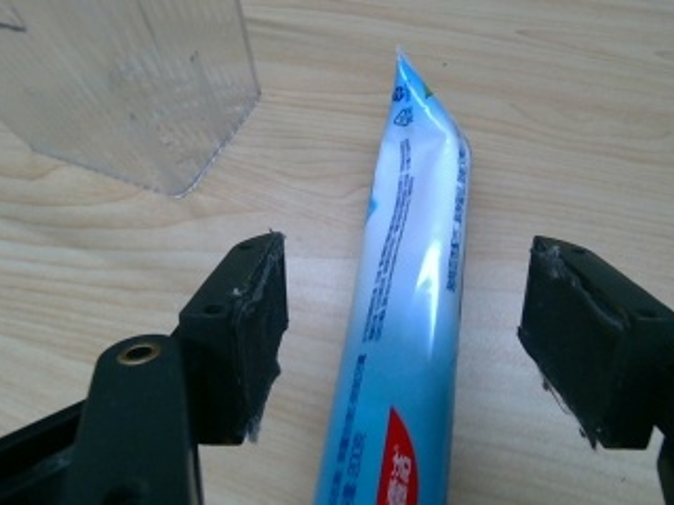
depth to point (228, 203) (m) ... 0.215
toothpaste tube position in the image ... (411, 306)
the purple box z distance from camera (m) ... no purple box in this image
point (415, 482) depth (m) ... 0.115
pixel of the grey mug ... grey mug not found
